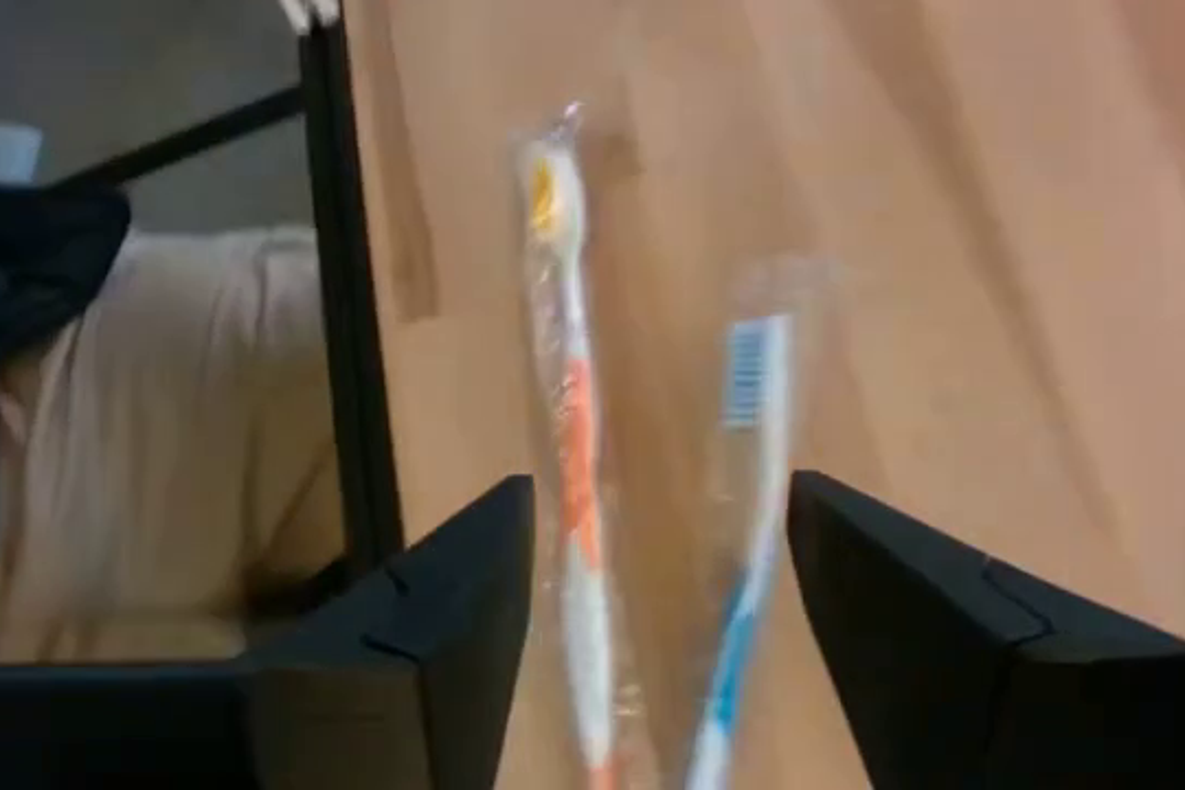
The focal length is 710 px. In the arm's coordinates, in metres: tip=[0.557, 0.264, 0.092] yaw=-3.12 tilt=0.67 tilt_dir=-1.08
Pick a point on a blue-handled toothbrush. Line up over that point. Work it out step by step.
Blue-handled toothbrush: at (734, 650)
Going straight down, the gripper lands at: (755, 526)
Error right in the picture ≈ -0.006 m
Error up in the picture ≈ -0.031 m
Picture right, in the arm's axes = (cos(yaw), sin(yaw)) = (cos(-3.12), sin(-3.12)) = (-1.000, -0.022)
Picture up, in the arm's axes = (-sin(yaw), cos(yaw)) = (0.022, -1.000)
Move = error right × picture right + error up × picture up = -0.006 × (-1.000, -0.022) + (-0.031) × (0.022, -1.000) = (0.005, 0.031) m
New position = tip + move = (0.557, 0.264) + (0.005, 0.031) = (0.562, 0.295) m
Distance to move = √(0.005² + 0.031²) = 0.031 m
Lined up already (within 0.02 m)? 0.031 ≥ 0.02, so no
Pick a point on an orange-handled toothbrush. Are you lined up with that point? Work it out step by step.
Orange-handled toothbrush: at (567, 439)
Going straight down, the gripper lands at: (755, 526)
Error right in the picture ≈ -0.051 m
Error up in the picture ≈ 0.023 m
Picture right, in the arm's axes = (cos(yaw), sin(yaw)) = (cos(-3.12), sin(-3.12)) = (-1.000, -0.022)
Picture up, in the arm's axes = (-sin(yaw), cos(yaw)) = (0.022, -1.000)
Move = error right × picture right + error up × picture up = -0.051 × (-1.000, -0.022) + 0.023 × (0.022, -1.000) = (0.052, -0.022) m
New position = tip + move = (0.557, 0.264) + (0.052, -0.022) = (0.609, 0.242) m
Distance to move = √(0.052² + (-0.022)²) = 0.056 m
Lined up (within 0.02 m)? 0.056 ≥ 0.02, so no
